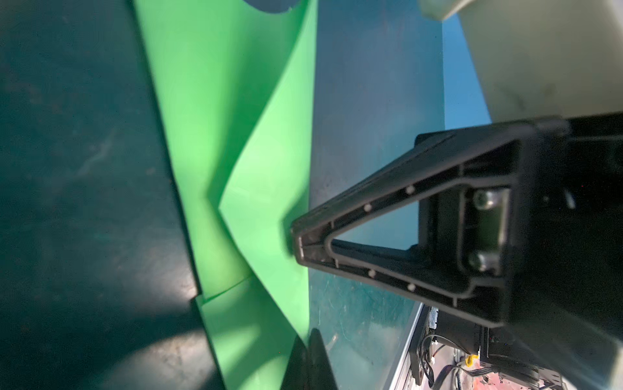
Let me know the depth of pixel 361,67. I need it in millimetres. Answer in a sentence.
Relative to the camera, pixel 361,67 sits at a depth of 165 mm.
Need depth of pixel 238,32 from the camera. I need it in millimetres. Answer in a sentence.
From where the picture was taken, pixel 238,32 is about 73 mm away.
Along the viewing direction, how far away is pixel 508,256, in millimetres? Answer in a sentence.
From the lens, pixel 508,256 is about 68 mm away.
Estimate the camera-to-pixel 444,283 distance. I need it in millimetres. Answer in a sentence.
The range from the camera to pixel 444,283 is 82 mm.
